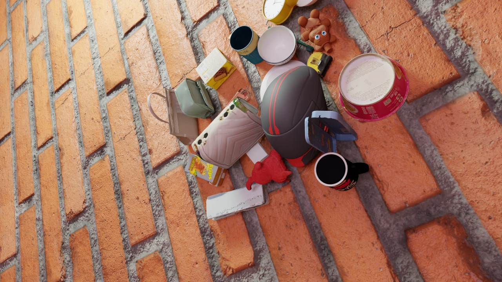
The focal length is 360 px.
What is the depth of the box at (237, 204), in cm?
105.9
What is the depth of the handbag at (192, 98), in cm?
118.9
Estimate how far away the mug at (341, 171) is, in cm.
88.4
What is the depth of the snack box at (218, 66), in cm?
120.1
